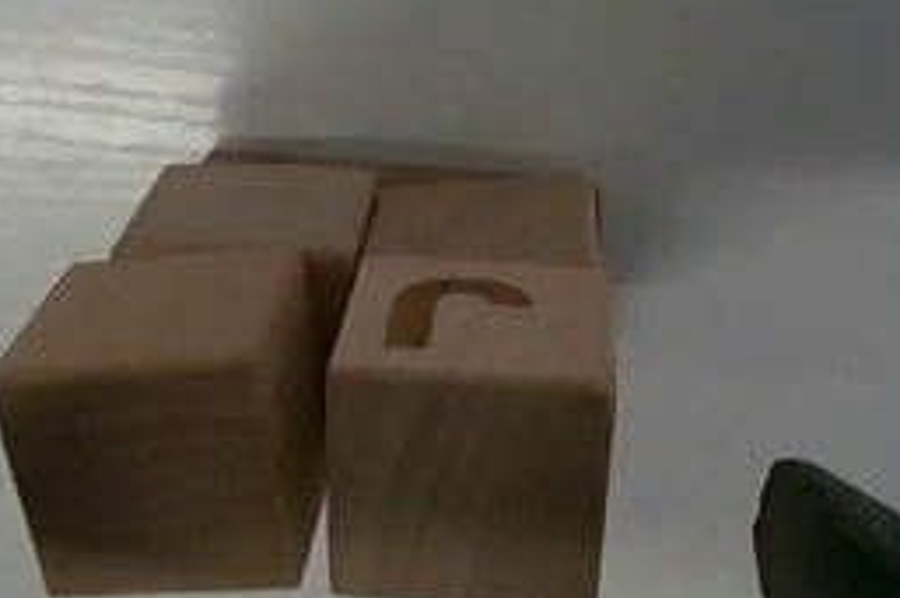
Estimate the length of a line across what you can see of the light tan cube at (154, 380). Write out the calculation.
True size ≈ 3.9 cm
Edge pixels: (148, 258), (165, 590)
Size in pixels = √((165 − 148)² + (590 − 258)²) = 332 px
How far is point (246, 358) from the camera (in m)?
0.142
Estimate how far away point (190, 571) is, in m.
0.154
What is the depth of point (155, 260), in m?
0.167
